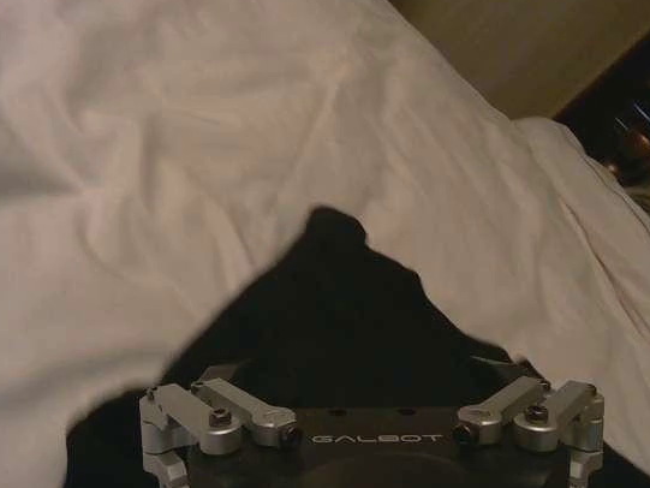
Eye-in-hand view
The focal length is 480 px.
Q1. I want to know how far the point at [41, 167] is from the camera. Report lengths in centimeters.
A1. 25.1 centimeters, roughly.

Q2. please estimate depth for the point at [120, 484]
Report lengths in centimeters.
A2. Somewhere near 18.1 centimeters.

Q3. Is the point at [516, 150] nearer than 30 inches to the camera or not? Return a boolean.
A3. false

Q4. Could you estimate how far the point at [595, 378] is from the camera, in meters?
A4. The point at [595, 378] sits about 0.551 meters away.

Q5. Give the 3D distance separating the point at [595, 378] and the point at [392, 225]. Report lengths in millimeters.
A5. That's roughly 323 millimeters.

